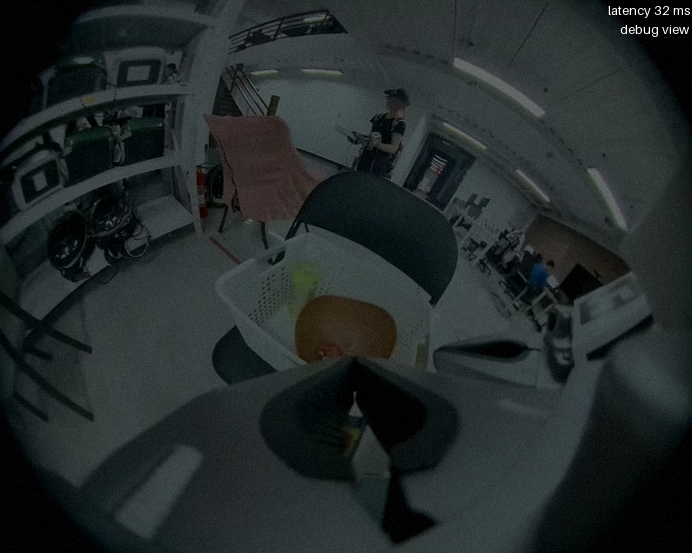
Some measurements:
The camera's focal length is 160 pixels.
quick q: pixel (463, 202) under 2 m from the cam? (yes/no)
no
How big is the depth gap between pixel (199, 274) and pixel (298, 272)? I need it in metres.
roughly 0.459 m
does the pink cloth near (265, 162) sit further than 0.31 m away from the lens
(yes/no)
yes
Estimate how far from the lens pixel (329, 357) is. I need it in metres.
roughly 0.363 m
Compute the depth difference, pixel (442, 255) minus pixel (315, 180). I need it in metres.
roughly -0.573 m
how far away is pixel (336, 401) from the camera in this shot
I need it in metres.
roughly 0.072 m
